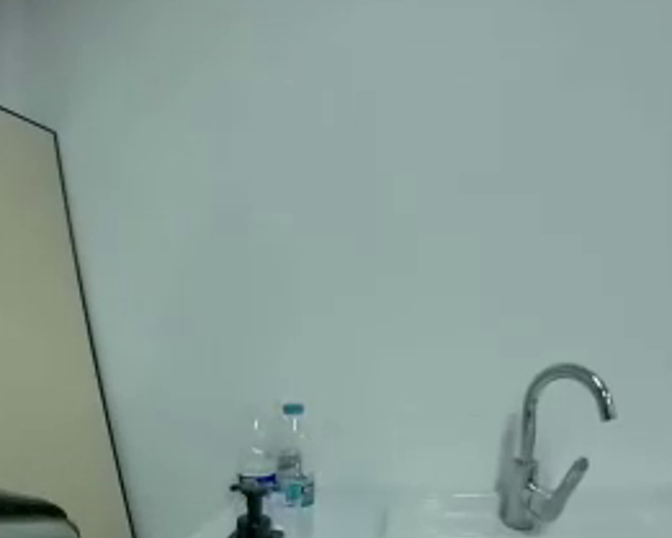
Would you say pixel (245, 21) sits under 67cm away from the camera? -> no
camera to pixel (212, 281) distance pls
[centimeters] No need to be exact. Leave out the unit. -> 80
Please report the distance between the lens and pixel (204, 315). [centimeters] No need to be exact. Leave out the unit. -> 79
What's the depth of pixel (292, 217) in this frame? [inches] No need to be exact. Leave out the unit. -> 32
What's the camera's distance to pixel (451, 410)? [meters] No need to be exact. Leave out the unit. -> 0.71
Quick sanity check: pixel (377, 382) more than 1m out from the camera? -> no
